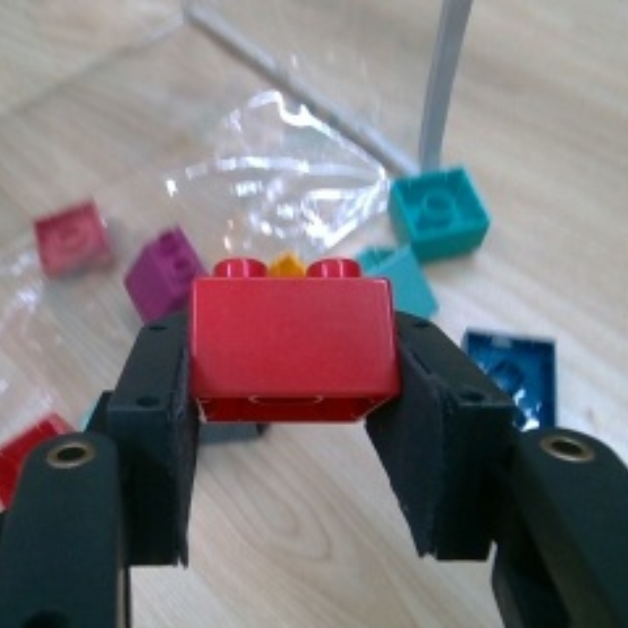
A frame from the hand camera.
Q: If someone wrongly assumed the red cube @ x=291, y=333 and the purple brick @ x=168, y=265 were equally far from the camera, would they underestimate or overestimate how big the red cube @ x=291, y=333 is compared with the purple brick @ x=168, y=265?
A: overestimate
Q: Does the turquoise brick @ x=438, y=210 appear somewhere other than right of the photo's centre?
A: no
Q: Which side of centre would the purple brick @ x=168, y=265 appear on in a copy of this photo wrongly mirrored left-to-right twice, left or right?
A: left
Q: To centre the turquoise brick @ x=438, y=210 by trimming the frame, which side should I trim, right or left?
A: left
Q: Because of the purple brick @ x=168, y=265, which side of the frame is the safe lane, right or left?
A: right
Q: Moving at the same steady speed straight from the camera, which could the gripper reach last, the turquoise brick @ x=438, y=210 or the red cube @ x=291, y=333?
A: the turquoise brick
